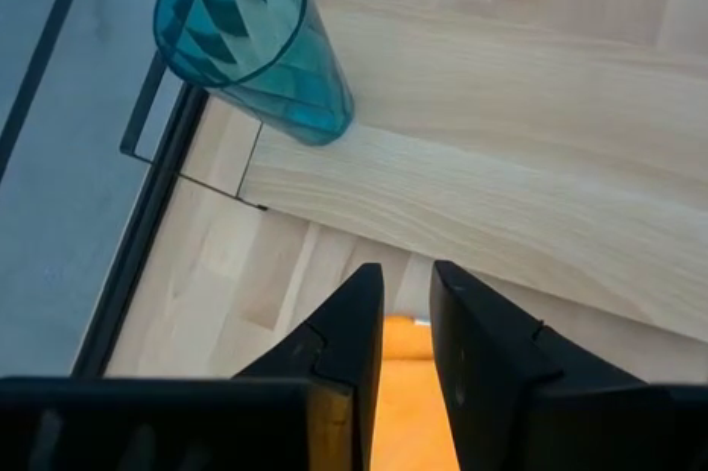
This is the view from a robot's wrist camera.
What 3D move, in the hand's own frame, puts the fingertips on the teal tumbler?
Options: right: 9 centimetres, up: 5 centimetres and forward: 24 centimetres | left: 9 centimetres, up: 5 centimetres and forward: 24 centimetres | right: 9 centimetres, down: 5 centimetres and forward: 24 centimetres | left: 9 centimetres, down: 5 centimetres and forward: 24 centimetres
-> left: 9 centimetres, up: 5 centimetres and forward: 24 centimetres
